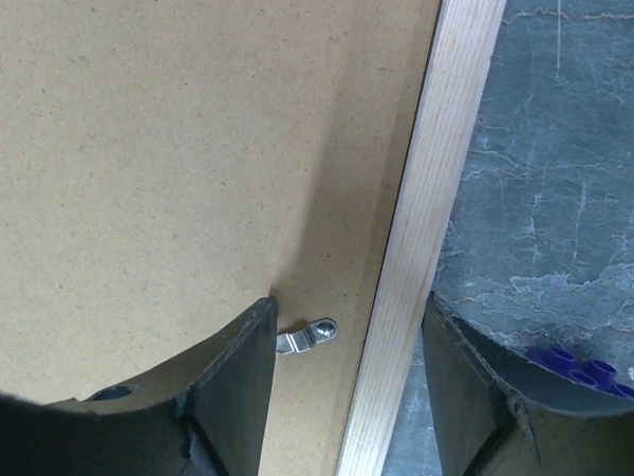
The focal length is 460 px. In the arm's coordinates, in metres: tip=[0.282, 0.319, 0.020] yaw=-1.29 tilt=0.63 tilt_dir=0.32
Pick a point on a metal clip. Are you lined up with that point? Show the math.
Metal clip: at (298, 341)
Going straight down, the gripper lands at: (349, 299)
Offset right in the image: about -0.018 m
Offset up in the image: about -0.015 m
Image right, in the arm's axes = (cos(yaw), sin(yaw)) = (cos(-1.29), sin(-1.29)) = (0.277, -0.961)
Image up, in the arm's axes = (-sin(yaw), cos(yaw)) = (0.961, 0.277)
Move = offset right * image right + offset up * image up = -0.018 * (0.277, -0.961) + (-0.015) * (0.961, 0.277) = (-0.019, 0.013) m
New position = tip + move = (0.282, 0.319) + (-0.019, 0.013) = (0.263, 0.332) m
Length of the move = sqrt((-0.019)^2 + 0.013^2) = 0.023 m
Lined up (within 0.02 m)? 0.023 >= 0.02, so no
